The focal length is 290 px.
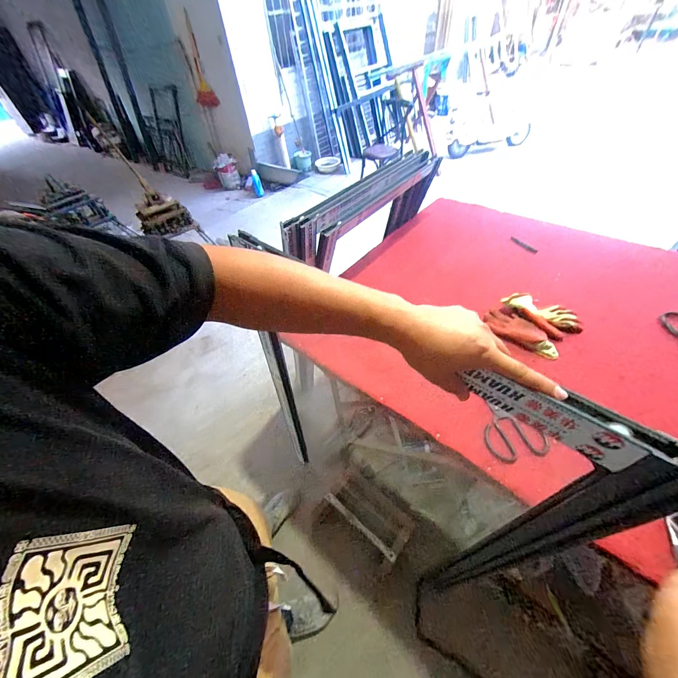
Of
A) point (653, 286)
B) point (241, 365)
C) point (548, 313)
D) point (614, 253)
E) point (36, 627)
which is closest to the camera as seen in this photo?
point (36, 627)

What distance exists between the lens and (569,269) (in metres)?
1.131

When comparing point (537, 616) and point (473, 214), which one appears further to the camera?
point (473, 214)

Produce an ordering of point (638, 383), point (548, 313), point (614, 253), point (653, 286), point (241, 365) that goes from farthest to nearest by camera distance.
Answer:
point (241, 365) > point (614, 253) > point (653, 286) > point (548, 313) > point (638, 383)

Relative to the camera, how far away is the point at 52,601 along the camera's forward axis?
0.186 metres

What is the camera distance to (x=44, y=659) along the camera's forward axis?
170 mm

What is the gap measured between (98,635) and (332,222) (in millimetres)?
951

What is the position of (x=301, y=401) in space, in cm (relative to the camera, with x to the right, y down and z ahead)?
(-23.3, 38.5, 181.2)

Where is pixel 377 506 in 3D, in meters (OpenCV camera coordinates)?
(0.169, 0.729, 1.275)

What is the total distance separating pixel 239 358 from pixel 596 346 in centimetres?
191.6

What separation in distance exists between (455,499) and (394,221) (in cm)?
129.8

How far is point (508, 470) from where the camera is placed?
665 millimetres

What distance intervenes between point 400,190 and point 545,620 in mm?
1670

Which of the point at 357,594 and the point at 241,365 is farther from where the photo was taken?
the point at 241,365

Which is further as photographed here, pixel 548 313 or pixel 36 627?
pixel 548 313

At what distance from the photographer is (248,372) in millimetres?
1998

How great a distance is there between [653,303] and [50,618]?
1.541m

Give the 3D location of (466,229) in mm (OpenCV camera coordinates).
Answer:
(593, -509, 1362)

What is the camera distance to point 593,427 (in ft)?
1.003

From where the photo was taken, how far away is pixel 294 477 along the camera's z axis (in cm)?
152.7

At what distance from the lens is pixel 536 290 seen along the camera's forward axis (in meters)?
1.111

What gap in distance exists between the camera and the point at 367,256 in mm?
1315

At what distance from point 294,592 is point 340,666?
311 millimetres
